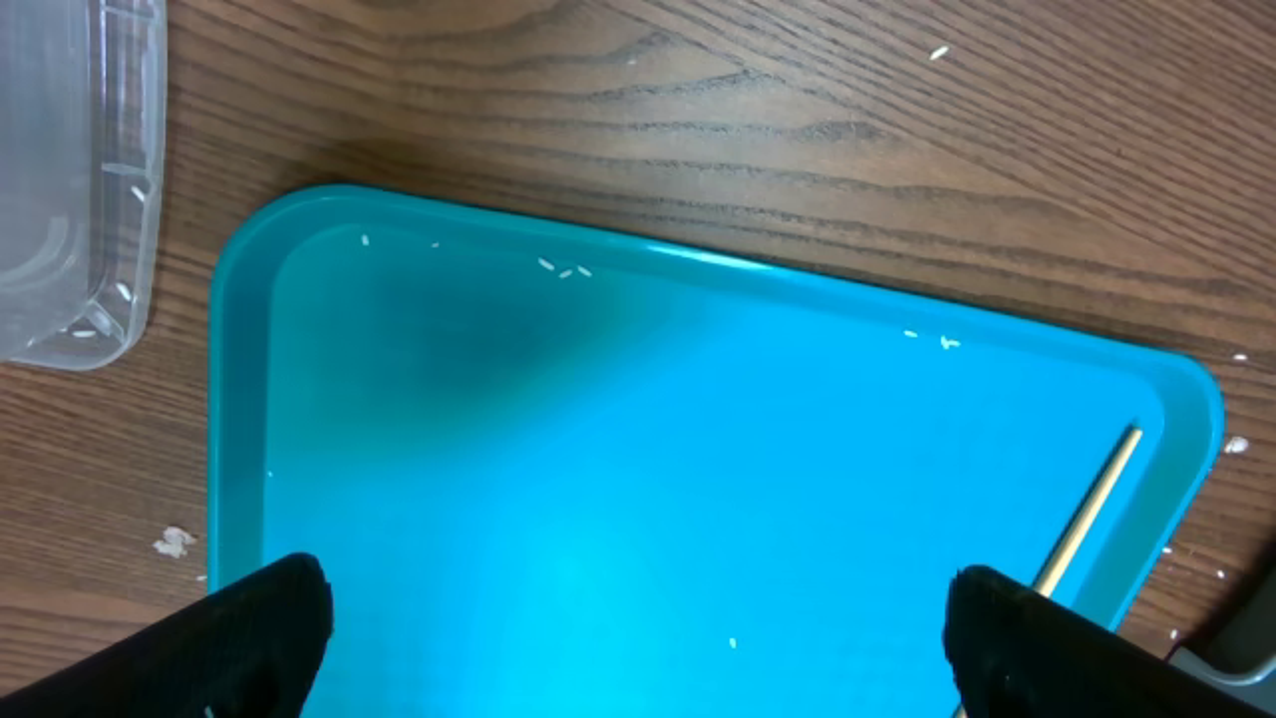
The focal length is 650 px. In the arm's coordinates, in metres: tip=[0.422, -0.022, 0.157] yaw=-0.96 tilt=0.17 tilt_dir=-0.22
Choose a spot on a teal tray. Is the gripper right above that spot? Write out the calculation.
Teal tray: pixel (644, 471)
Going straight down, the gripper lands at: (585, 307)
Gap right in the picture ~ 0.023 m
Gap up in the picture ~ -0.072 m
Picture right, in the arm's axes = (cos(yaw), sin(yaw)) = (cos(-0.96), sin(-0.96)) = (0.574, -0.819)
Picture up, in the arm's axes = (-sin(yaw), cos(yaw)) = (0.819, 0.574)
Move = gap right * picture right + gap up * picture up = 0.023 * (0.574, -0.819) + (-0.072) * (0.819, 0.574) = (-0.046, -0.060) m
Target = tip + move = (0.422, -0.022) + (-0.046, -0.060) = (0.376, -0.082) m
Distance to move = sqrt((-0.046)**2 + (-0.060)**2) = 0.076 m
Lined up (within 0.02 m)? 0.076 >= 0.02, so no
